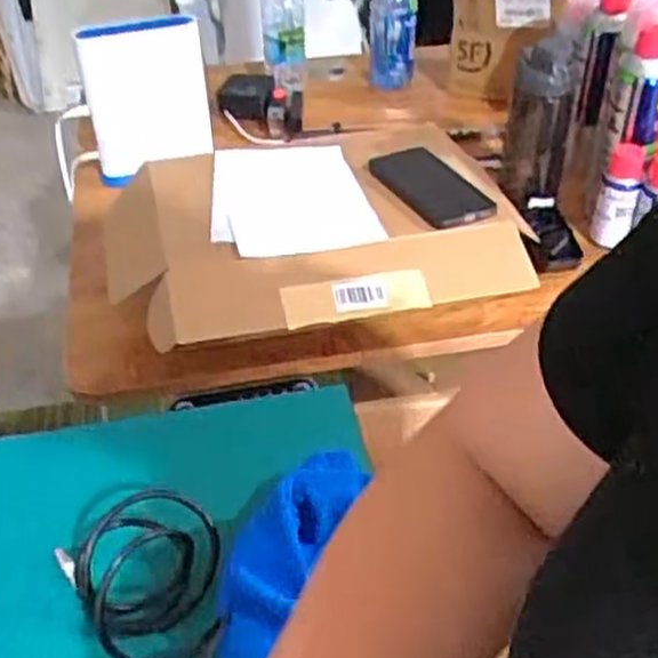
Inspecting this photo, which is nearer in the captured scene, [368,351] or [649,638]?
[649,638]

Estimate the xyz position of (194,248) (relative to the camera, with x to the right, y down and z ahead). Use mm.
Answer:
(-128, -77, 829)

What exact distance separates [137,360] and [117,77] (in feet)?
1.228

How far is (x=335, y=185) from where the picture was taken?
106.9 centimetres

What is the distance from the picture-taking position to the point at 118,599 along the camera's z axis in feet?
2.061

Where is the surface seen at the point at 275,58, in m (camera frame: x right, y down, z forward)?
(-0.076, -0.385, 1.229)

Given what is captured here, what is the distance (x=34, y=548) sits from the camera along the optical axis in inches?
26.97

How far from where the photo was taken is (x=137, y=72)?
1.042 meters

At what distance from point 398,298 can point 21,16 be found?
1.802 m

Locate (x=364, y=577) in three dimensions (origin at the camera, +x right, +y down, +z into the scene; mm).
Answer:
(15, 101, 356)

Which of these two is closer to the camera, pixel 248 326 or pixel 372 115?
pixel 248 326

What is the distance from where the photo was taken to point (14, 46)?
228.9 cm

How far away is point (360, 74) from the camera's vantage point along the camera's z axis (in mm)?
1300

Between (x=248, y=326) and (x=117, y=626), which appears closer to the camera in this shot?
(x=117, y=626)

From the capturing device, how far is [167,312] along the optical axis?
0.791m

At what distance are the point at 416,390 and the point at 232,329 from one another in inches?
11.38

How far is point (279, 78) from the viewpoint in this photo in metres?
1.252

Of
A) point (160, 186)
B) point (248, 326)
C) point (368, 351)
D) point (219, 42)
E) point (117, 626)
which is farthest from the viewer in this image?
point (219, 42)

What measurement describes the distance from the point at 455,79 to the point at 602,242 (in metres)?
0.371

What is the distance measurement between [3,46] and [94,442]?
1.860m

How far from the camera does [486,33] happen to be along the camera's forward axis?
4.003 ft

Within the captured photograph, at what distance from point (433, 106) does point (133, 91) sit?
43.7 cm

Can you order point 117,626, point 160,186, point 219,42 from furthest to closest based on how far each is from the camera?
point 219,42 → point 160,186 → point 117,626
